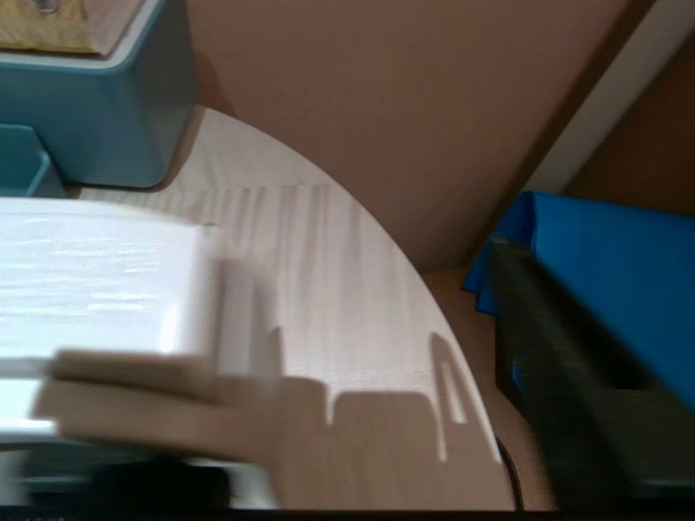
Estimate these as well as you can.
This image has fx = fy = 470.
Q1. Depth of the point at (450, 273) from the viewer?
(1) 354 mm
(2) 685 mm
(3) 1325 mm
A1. (2) 685 mm

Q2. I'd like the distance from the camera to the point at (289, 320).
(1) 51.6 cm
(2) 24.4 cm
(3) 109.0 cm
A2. (2) 24.4 cm

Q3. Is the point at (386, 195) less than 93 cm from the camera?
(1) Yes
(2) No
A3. (1) Yes

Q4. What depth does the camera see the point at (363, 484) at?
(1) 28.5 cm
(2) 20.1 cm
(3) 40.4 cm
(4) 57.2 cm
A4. (2) 20.1 cm

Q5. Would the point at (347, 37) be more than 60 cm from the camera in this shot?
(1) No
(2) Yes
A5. (1) No

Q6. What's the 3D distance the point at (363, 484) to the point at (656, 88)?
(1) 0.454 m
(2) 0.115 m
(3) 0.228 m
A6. (1) 0.454 m

